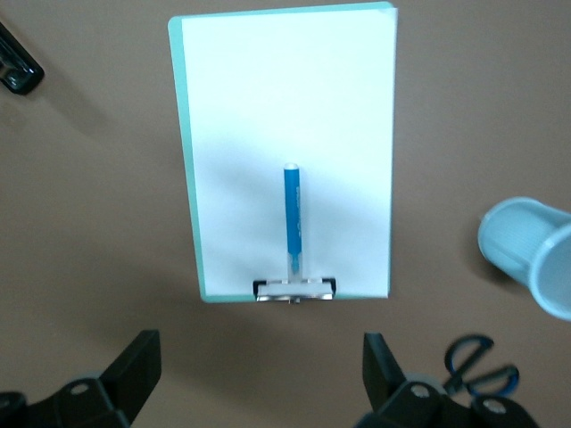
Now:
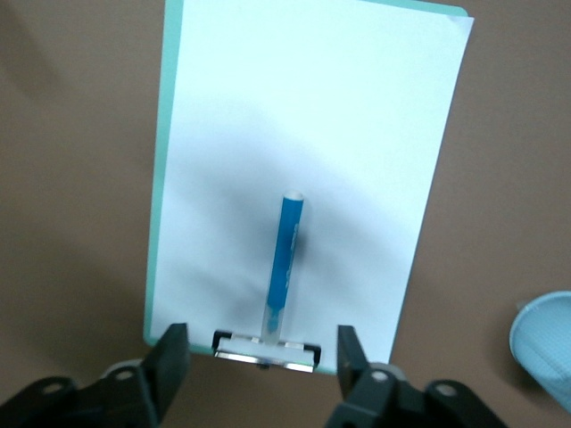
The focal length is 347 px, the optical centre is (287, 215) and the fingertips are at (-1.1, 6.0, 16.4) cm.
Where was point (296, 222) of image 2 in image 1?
[296, 185]
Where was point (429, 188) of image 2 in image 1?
[392, 140]
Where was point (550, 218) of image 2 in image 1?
[488, 145]
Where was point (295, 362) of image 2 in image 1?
[318, 293]
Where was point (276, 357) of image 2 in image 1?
[302, 292]
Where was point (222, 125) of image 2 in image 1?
[228, 126]
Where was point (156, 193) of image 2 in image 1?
[190, 185]
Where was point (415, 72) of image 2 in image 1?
[362, 56]
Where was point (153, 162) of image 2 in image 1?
[184, 163]
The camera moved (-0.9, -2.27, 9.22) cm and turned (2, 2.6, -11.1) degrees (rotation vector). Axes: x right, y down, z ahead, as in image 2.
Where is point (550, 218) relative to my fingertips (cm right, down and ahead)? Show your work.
Same point in image 1: (488, 145)
Lens distortion: small
Without the rotation = (488, 145) rotated by (-2, -2.6, 11.1) degrees = (475, 196)
Disparity in x = 475 - 550 = -75 px
Pixels from centre = 475 - 287 = 188 px
Depth = (focal length · move right - pixels from centre · move ahead) / disparity = (347 · (-0.9) - 188 · 9.22) / (-75) = (-312.3 - 1733.36) / (-75) = -2045.66 / (-75) = 27.3 cm
Right of the camera ≈ 21.0 cm
Down from the camera ≈ 0.3 cm
From the fingertips = (right, down, depth) - fingertips = (21.0, 0.3, 27.3) - (-1.1, 6.0, 16.4) = (22.1, -5.7, 10.9) cm
Between the fingers? no
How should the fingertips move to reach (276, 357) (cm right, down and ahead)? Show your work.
Same point in image 1: (302, 292)
Lens distortion: small
Without the rotation = (302, 292) rotated by (-2, -2.6, 11.1) degrees = (270, 305)
Disparity in y = 305 - 357 = -52 px
Pixels from centre = 305 - 215 = 90 px
Depth = (focal length · move down - pixels from centre · move ahead) / disparity = (347 · (-2.27) - 90 · 9.22) / (-52) = (-787.69 - 829.8) / (-52) = -1617.49 / (-52) = 31.1 cm
Right of the camera = (x - centre x) · depth / focal length = (276 - 287) · 31.1 / 347 = -1.0 cm
Down from the camera = (y - centre y) · depth / focal length = (357 - 215) · 31.1 / 347 = 12.7 cm
From the fingertips = (right, down, depth) - fingertips = (-1.0, 12.7, 31.1) - (-1.1, 6.0, 16.4) = (0.1, 6.7, 14.7) cm
Between the fingers? no
